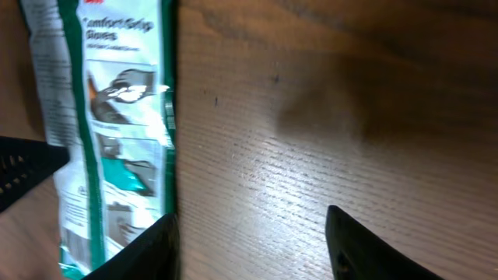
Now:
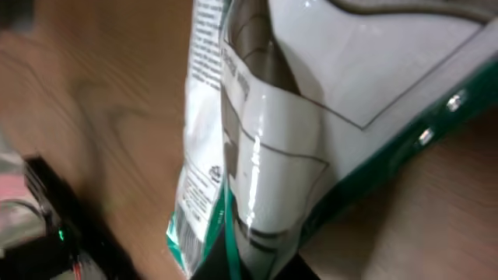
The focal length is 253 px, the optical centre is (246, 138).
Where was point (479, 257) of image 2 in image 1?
out of view
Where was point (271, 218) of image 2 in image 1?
moved
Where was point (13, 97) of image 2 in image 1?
out of view
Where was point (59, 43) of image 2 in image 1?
out of view
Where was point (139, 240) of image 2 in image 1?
out of view
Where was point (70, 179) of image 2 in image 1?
out of view
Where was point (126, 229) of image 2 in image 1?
out of view
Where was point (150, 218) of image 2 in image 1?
out of view
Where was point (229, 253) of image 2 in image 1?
on the gripper
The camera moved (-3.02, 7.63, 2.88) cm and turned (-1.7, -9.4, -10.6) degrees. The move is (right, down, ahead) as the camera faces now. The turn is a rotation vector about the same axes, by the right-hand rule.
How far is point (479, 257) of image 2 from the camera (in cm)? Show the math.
Same point in image 1: out of view, so can't triangulate
Depth by eye ≈ 10.8 cm
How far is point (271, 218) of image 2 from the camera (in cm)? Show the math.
Same point in image 1: it moved, so can't triangulate
Depth by eye ≈ 7.0 cm
